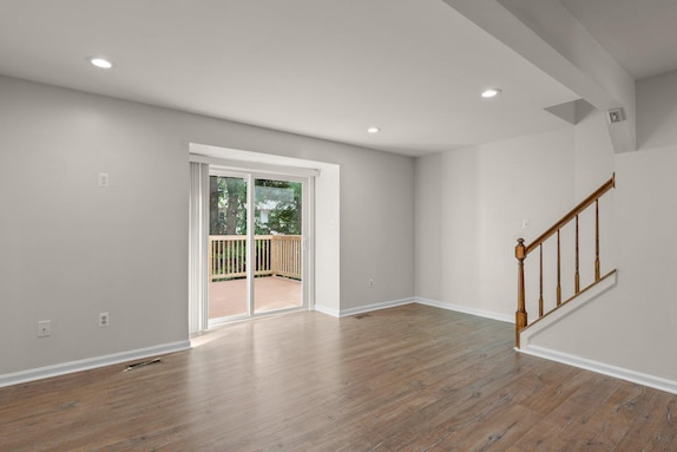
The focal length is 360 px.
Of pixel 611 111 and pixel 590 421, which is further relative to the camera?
pixel 611 111

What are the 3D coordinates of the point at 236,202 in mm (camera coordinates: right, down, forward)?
(-1315, -302, 4622)

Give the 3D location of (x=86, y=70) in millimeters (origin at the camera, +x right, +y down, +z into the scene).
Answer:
(-1835, -1132, 2624)

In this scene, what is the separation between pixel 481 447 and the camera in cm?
195

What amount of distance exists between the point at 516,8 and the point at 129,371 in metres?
3.63

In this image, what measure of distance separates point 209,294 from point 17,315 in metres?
2.07

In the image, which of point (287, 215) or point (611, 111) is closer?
point (611, 111)

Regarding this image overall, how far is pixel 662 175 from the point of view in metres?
2.77

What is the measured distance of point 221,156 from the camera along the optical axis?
4.25 meters

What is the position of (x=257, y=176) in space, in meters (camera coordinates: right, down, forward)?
(-1.08, -0.66, 4.78)

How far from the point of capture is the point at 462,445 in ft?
6.47

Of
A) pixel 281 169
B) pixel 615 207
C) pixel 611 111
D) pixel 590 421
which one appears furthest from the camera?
pixel 281 169

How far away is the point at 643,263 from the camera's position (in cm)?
283

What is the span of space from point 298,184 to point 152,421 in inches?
140

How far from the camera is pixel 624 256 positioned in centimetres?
291

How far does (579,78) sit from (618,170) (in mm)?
1196

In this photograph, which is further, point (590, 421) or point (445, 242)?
point (445, 242)

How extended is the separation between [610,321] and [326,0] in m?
3.22

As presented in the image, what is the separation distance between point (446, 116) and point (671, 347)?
264 centimetres

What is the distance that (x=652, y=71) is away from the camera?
2789 mm

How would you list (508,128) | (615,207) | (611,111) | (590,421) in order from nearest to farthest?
(590,421)
(611,111)
(615,207)
(508,128)

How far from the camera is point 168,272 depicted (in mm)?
3454

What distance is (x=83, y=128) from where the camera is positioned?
3017 millimetres
